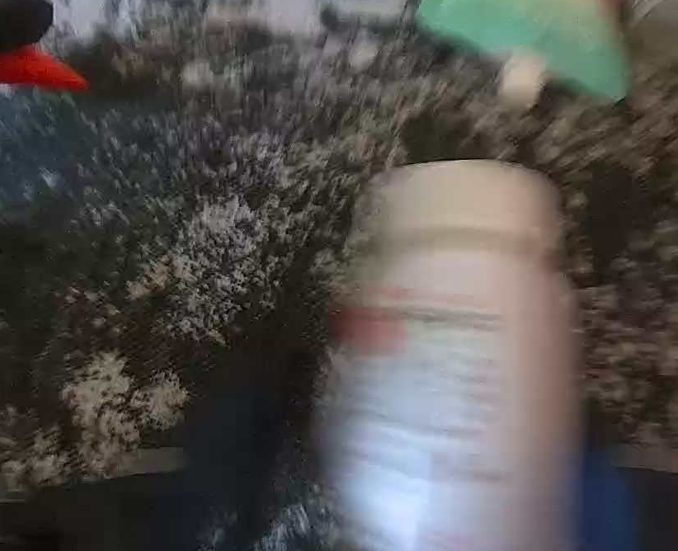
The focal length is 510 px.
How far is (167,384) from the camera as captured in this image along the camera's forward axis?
0.402 feet

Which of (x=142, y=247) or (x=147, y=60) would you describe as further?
(x=147, y=60)

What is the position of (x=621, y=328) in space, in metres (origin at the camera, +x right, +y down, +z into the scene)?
(0.071, 0.015, 0.114)

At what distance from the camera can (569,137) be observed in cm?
13.3

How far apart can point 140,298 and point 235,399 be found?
3.9cm

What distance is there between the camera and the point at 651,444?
103 millimetres

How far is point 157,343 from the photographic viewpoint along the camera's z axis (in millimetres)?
126

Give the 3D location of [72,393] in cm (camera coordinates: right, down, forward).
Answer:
(-7.4, 3.3, 12.4)

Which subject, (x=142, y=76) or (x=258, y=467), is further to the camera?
(x=142, y=76)

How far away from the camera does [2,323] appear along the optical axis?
0.132 m

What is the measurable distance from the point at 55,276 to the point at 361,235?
3.62 inches

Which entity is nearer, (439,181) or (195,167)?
(439,181)

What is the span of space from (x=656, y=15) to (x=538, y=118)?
2.26 inches

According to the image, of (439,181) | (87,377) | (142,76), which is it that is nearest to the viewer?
(439,181)

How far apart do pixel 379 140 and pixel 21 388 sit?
128 millimetres

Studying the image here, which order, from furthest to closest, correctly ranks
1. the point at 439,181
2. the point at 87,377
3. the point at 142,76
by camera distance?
the point at 142,76 > the point at 87,377 > the point at 439,181

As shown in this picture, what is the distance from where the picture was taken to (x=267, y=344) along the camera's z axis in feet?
0.405

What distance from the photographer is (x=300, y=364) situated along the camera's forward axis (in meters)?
0.121

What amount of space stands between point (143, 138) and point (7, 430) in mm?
99

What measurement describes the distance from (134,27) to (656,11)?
188mm

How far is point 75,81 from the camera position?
0.515ft

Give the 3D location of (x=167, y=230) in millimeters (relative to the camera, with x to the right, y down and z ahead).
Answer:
(-48, -12, 136)

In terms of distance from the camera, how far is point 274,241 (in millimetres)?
132
